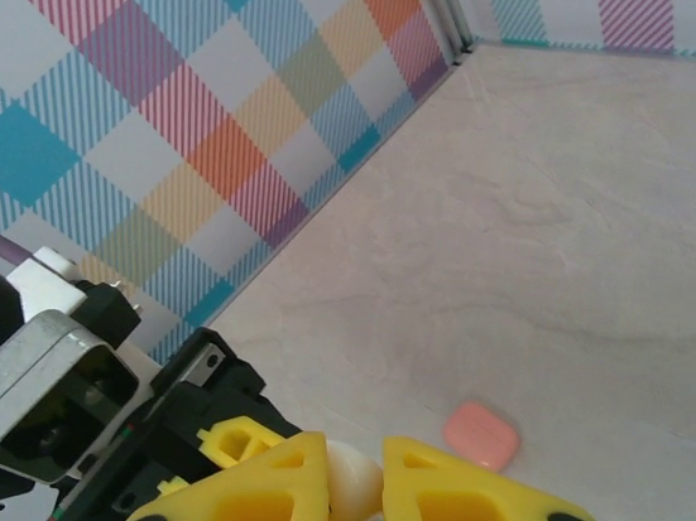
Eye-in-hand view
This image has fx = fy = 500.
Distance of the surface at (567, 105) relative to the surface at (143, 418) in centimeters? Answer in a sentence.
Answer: The surface at (143, 418) and the surface at (567, 105) sit about 59 centimeters from each other.
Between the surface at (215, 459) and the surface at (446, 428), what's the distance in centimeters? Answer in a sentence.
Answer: The real-world distance between the surface at (215, 459) and the surface at (446, 428) is approximately 28 centimeters.
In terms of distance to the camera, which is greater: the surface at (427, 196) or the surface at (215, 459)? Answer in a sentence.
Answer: Seen from the camera, of the surface at (427, 196) and the surface at (215, 459) the further one is the surface at (427, 196).
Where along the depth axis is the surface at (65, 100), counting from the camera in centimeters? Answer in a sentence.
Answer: From where the picture was taken, the surface at (65, 100) is about 57 centimeters away.
